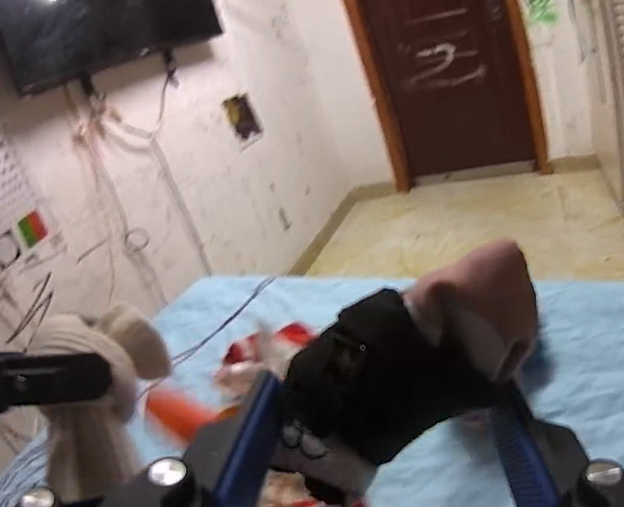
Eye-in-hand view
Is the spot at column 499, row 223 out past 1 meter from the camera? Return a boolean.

true

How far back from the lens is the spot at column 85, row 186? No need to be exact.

about 1.2 meters

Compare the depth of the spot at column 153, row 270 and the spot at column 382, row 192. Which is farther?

the spot at column 382, row 192

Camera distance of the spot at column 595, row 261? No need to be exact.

about 1.5 meters

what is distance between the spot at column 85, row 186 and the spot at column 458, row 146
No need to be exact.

about 2.0 meters

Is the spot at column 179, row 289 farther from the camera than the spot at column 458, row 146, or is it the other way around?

the spot at column 458, row 146

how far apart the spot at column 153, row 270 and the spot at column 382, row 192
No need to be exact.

about 1.7 meters

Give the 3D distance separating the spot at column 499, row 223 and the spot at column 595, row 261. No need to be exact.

about 0.6 meters

